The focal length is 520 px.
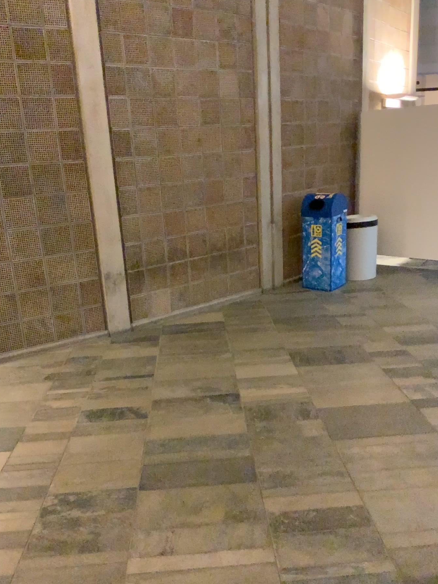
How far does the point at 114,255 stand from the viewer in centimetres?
460

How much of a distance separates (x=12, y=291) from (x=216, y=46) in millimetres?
2976

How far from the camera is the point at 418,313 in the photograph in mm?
4790

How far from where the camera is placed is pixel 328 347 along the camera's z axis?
164 inches

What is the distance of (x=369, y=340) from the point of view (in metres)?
4.26

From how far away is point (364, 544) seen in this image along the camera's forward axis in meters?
2.13

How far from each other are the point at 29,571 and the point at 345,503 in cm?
138

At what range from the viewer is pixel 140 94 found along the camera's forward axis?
4.52 m

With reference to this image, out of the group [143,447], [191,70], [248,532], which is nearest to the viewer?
[248,532]

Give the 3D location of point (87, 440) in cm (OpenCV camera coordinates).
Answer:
(-77, 87, 301)

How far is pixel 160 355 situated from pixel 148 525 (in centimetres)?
199

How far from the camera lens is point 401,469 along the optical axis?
258cm

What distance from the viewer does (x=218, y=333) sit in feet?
15.1

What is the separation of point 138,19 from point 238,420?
3.43 m

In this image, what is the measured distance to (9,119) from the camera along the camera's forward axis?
3947 mm

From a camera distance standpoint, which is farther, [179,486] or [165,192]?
[165,192]

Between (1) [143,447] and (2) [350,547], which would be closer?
(2) [350,547]

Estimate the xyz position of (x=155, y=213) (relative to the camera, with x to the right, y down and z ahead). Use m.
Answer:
(-0.60, -0.73, 4.84)

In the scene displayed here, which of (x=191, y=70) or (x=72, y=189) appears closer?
(x=72, y=189)

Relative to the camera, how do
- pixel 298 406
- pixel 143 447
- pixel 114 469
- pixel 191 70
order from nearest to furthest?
pixel 114 469
pixel 143 447
pixel 298 406
pixel 191 70

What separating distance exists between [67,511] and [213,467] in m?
0.74

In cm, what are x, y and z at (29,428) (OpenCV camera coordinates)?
(-118, 84, 319)

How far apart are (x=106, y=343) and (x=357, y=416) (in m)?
2.35
